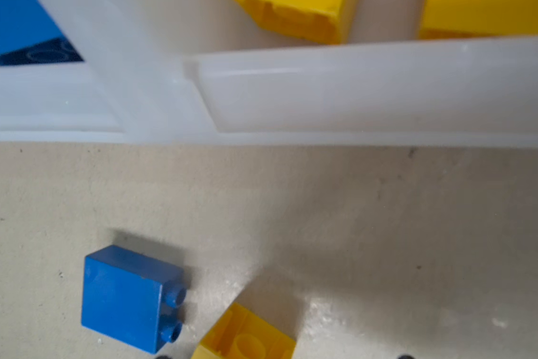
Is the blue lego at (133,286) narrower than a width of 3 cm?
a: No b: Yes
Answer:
a
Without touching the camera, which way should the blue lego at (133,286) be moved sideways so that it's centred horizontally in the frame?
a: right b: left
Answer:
a
